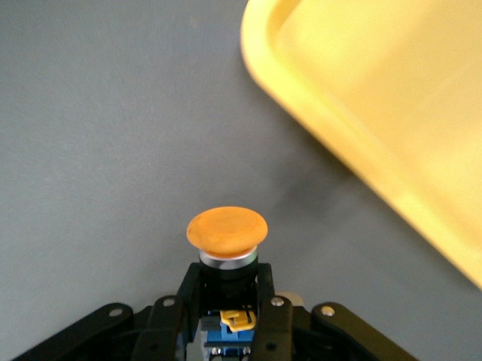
Operator: distance camera the orange-yellow button located at (226,229)
Answer in millimeters. Answer in a sentence.
Robot: Its depth is about 136 mm.
Operator: What's the actual width across the orange-yellow button located at (226,229), in millimeters? Answer in a sentence.
Robot: That'd be about 38 mm.
